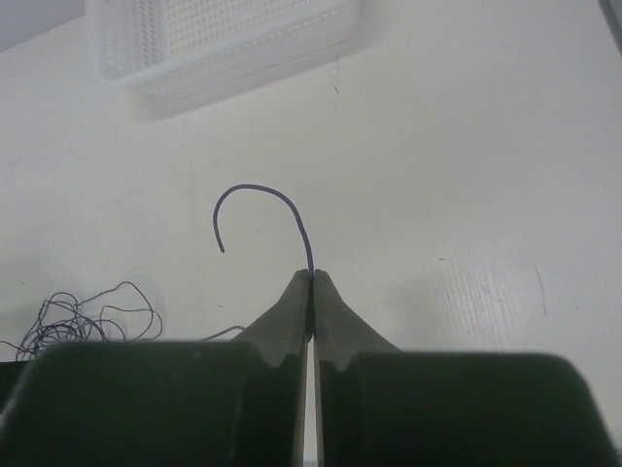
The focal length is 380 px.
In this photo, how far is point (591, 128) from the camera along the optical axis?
41.5 cm

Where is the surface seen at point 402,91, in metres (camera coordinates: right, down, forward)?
(0.112, -0.178, 0.476)

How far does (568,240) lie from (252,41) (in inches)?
15.98

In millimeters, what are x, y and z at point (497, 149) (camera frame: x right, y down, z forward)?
(210, -96, 433)

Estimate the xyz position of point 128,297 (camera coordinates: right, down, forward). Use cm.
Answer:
(-24.9, 8.6, 50.5)

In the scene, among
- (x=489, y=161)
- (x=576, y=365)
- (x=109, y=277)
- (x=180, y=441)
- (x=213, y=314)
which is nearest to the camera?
(x=180, y=441)

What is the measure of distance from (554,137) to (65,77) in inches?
29.06

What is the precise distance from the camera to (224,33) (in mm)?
554

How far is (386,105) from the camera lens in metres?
0.477

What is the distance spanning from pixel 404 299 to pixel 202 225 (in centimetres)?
27.4

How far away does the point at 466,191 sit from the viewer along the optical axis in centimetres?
43.0

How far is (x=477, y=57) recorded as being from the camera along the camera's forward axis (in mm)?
465

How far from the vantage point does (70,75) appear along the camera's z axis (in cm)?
63.3

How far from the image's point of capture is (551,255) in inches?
15.51

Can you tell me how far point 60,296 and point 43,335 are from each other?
5.7cm

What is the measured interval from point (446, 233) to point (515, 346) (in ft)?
0.446

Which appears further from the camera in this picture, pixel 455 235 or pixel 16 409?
pixel 455 235

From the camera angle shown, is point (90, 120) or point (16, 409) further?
point (90, 120)

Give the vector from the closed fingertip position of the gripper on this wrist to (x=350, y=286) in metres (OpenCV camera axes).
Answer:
(0.043, 0.043, 0.286)

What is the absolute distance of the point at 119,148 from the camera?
56.8 cm

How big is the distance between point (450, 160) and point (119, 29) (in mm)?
469

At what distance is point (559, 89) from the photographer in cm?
43.3

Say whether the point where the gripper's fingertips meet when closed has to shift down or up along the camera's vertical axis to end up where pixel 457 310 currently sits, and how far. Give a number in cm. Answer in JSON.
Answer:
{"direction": "down", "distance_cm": 6.5}

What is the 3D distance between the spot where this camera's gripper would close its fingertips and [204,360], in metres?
0.116

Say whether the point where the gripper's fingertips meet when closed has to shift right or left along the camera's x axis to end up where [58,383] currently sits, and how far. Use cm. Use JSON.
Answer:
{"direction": "left", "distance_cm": 2.0}

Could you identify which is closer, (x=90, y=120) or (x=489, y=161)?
(x=489, y=161)

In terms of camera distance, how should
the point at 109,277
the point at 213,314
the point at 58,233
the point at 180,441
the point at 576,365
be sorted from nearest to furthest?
1. the point at 180,441
2. the point at 576,365
3. the point at 213,314
4. the point at 109,277
5. the point at 58,233
